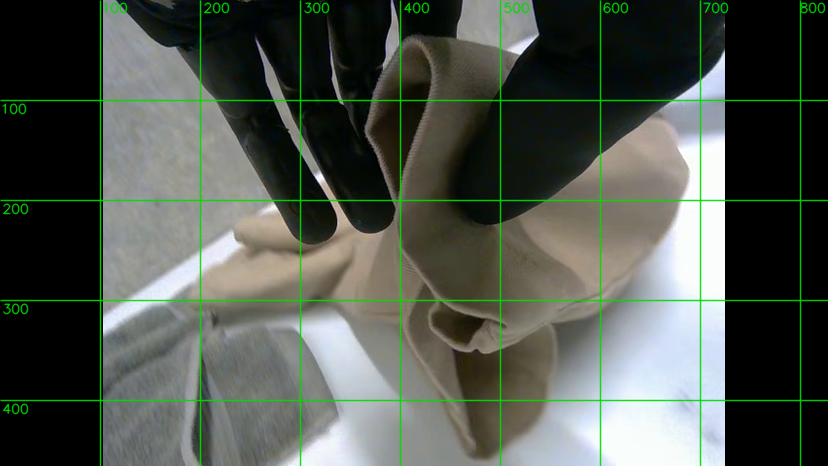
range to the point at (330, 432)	233mm.
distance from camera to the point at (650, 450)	167mm.
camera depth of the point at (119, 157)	563mm.
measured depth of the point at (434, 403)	223mm.
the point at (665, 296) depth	222mm.
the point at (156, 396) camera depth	265mm.
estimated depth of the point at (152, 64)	557mm.
